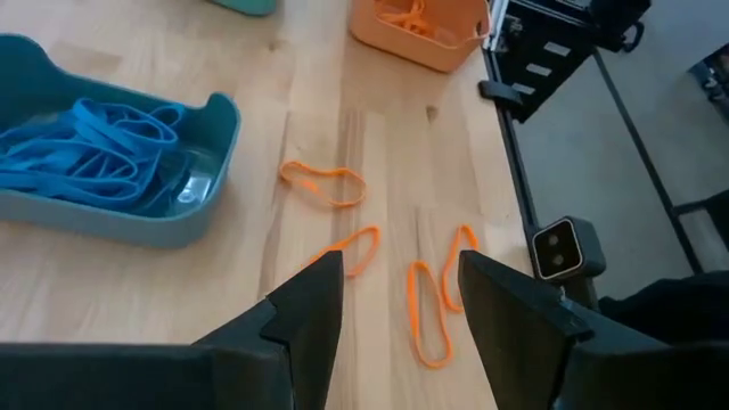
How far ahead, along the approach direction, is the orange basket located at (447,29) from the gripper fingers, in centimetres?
Estimated 42.4 centimetres.
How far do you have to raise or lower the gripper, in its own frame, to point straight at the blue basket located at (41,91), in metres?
For the arm to point straight at the blue basket located at (41,91), its up/down shift in the gripper's frame is 0.046 metres up.
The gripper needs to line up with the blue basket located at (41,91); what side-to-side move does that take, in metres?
Just about 0.226 metres left.
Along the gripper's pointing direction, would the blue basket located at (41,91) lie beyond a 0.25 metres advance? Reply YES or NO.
NO
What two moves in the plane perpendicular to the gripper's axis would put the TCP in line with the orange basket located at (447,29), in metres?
It's 0.090 metres right and 0.111 metres up in the gripper's frame.
